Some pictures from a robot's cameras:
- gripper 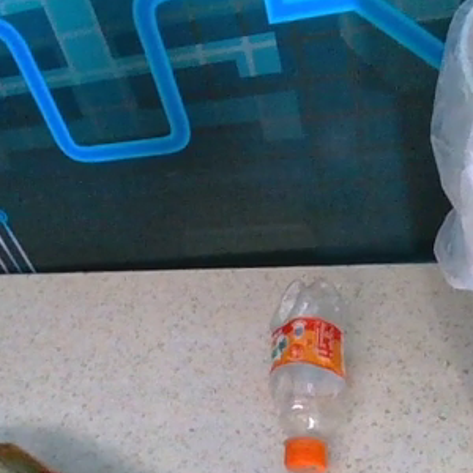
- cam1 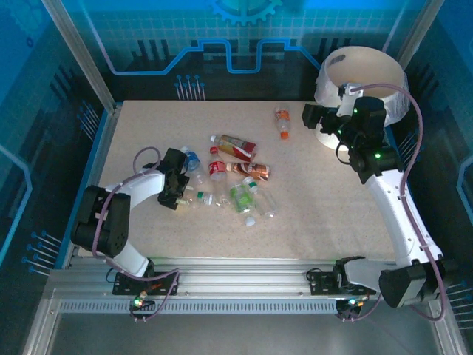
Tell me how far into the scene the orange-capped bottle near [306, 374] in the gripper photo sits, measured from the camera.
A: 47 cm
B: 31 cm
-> A
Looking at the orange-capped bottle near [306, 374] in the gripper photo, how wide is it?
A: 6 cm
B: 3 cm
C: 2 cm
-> A
